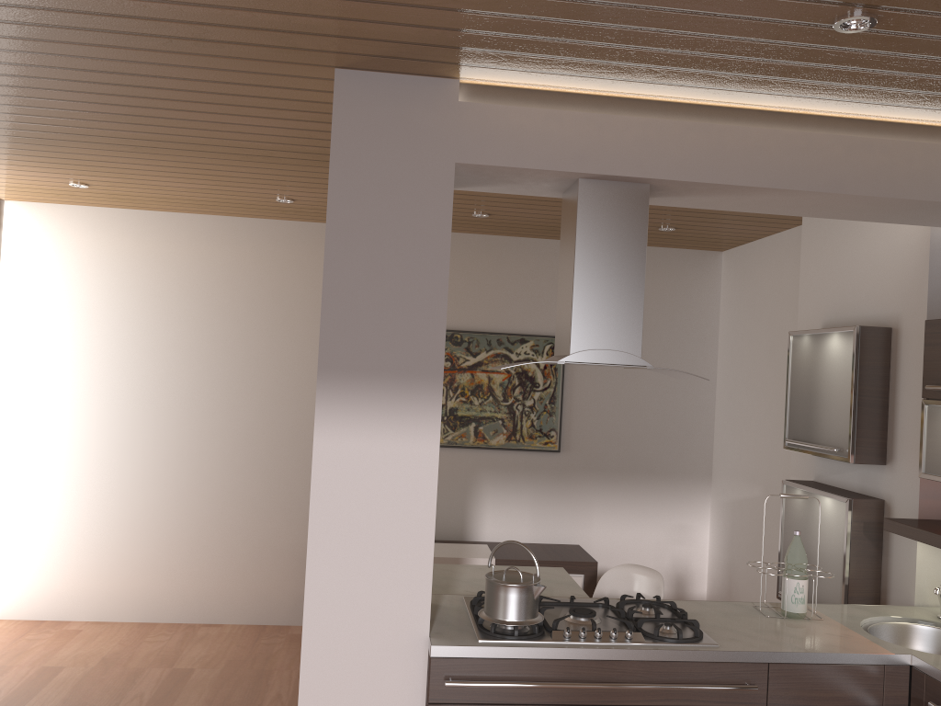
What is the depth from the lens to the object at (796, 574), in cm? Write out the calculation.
Edges: (798, 530), (792, 617)
Physical size across the view ≈ 32.7 cm
Size in pixels = √((798 - 792)² + (617 - 530)²) = 87 px
Focal length ≈ 810 px
Depth = focal length · physical size / size in pixels = 810 · 32.7 / 87 = 304.4 cm
